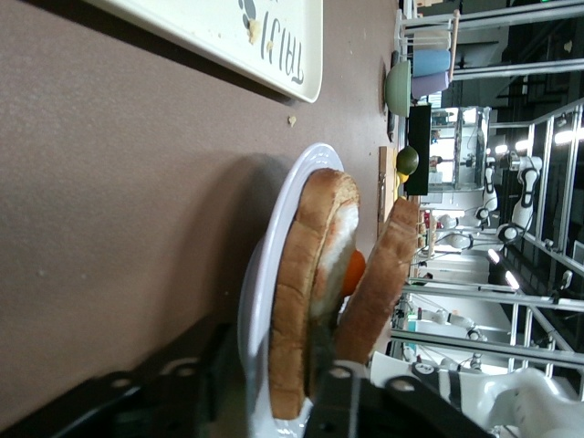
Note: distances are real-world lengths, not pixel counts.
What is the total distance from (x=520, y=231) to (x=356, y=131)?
2.145 meters

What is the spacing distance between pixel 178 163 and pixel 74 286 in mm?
62

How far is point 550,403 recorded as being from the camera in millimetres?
626

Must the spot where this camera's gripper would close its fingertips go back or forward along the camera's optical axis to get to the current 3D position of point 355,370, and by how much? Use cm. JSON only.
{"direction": "back", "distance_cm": 4.6}

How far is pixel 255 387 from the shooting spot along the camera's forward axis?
143 mm

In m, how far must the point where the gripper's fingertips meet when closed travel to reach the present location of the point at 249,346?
0.030

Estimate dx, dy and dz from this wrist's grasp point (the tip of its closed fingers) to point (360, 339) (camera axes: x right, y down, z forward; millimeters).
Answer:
(44, -2, 17)

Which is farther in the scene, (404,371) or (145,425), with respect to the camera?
(404,371)

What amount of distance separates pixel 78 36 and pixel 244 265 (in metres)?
0.133

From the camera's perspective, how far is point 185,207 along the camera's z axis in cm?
14.9

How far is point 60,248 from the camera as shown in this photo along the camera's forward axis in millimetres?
97

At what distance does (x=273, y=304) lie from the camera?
0.186 metres

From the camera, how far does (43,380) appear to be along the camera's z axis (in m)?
0.094

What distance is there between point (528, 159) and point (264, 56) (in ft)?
8.077

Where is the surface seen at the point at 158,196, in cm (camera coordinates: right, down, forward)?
(-5.1, -1.0, 13.3)

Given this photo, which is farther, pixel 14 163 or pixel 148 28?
pixel 148 28

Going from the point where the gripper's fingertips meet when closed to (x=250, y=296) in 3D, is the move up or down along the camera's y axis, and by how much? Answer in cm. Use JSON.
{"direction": "up", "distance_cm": 2.7}

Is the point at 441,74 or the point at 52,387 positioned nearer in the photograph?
the point at 52,387

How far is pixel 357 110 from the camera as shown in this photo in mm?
520

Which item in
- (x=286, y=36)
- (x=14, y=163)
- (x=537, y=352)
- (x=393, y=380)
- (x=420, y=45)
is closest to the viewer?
(x=14, y=163)

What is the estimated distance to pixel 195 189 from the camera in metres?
0.155

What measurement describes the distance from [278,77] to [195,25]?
92mm

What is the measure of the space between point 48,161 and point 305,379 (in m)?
0.154

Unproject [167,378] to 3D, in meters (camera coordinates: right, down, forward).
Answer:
(-0.041, 0.050, 0.113)

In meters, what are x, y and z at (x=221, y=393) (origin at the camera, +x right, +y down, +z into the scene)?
(-0.031, 0.073, 0.150)

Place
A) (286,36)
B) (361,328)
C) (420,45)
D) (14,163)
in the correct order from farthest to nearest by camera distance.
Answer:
(420,45) → (286,36) → (361,328) → (14,163)

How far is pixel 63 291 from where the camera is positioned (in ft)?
0.323
